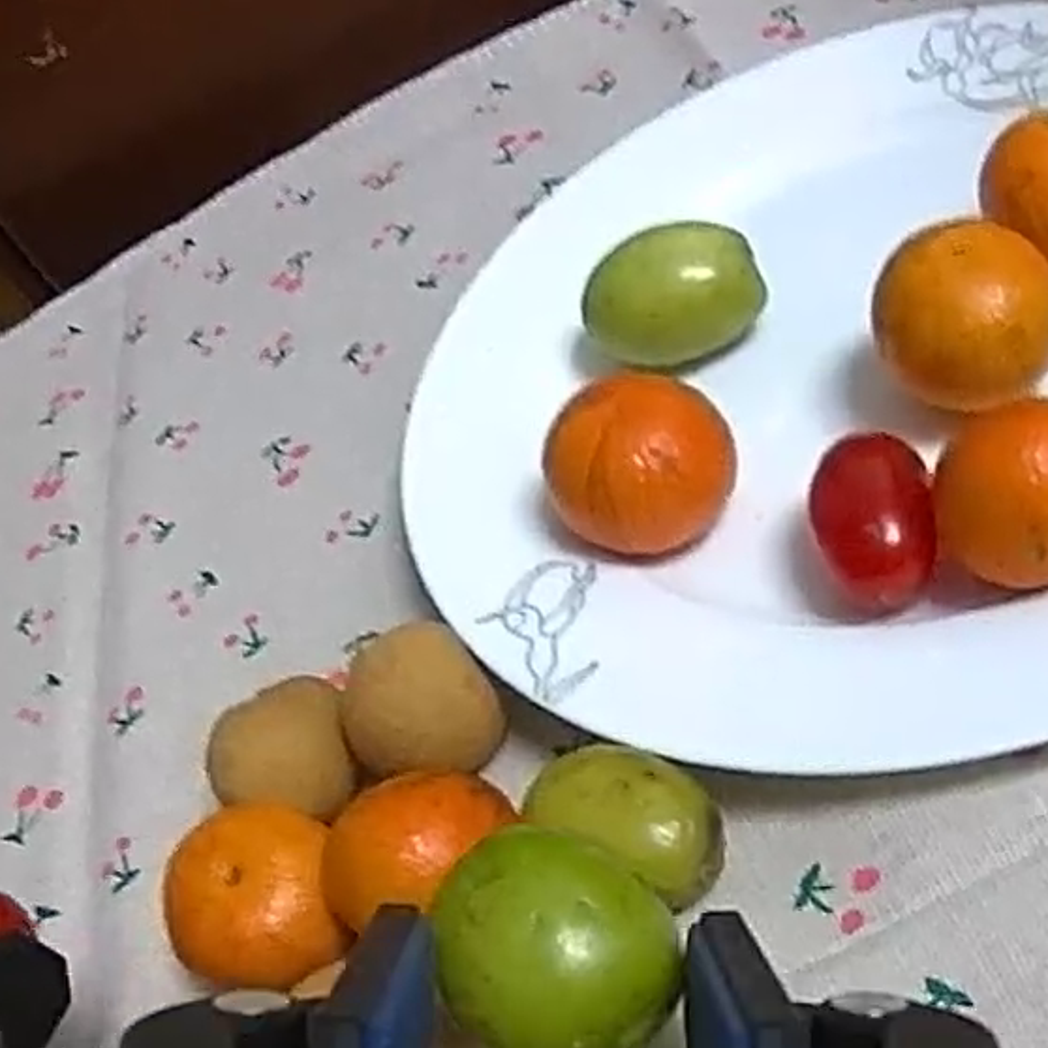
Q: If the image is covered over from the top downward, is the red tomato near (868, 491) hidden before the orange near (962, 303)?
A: no
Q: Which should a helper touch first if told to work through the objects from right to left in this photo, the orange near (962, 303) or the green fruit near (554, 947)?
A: the orange
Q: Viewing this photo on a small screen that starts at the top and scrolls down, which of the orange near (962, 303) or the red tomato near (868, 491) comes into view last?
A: the red tomato
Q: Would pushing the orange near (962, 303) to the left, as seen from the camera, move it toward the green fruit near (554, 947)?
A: yes
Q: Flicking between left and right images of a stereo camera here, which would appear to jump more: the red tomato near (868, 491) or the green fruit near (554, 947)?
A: the green fruit
